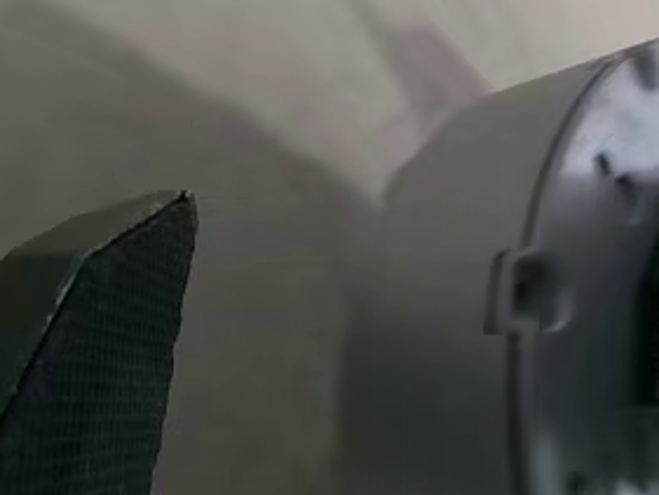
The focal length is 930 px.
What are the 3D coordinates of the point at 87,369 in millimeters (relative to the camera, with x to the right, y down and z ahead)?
(-19, 10, 77)

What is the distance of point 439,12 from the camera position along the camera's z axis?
0.807 feet

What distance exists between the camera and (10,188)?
0.12 metres

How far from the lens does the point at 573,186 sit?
10.5 centimetres

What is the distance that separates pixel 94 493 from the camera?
0.08 meters

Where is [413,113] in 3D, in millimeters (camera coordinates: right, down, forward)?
(20, -32, 214)

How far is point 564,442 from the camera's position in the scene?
0.10 meters

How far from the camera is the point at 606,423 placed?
0.10 meters

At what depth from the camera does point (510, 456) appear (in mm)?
97

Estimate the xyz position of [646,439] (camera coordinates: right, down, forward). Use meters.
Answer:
(0.036, 0.022, 0.103)

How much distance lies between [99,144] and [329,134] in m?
0.06

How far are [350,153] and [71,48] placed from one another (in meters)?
0.07

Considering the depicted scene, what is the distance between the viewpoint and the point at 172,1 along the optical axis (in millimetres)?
160

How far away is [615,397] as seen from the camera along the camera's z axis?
10.2 cm

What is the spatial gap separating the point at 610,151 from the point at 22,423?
0.07m
